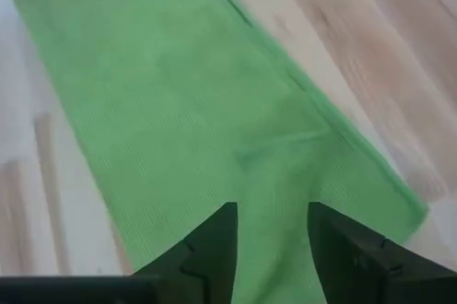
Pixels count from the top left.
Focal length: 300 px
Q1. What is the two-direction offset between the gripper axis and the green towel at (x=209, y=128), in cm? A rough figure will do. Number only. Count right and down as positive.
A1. [-3, 0]

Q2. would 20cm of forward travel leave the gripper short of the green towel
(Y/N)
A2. N

